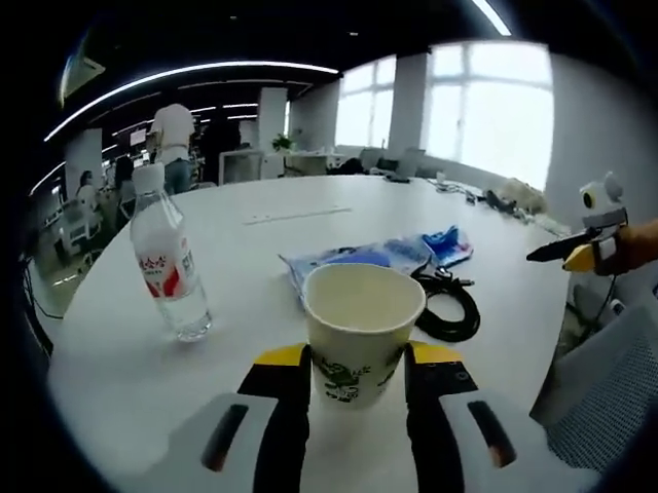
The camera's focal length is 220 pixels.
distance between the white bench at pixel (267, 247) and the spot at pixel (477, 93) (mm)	2825
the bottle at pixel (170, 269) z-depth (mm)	136
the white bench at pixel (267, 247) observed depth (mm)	378
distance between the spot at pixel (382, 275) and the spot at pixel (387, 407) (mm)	117
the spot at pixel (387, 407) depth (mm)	147
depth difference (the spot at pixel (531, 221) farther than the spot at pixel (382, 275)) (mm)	711
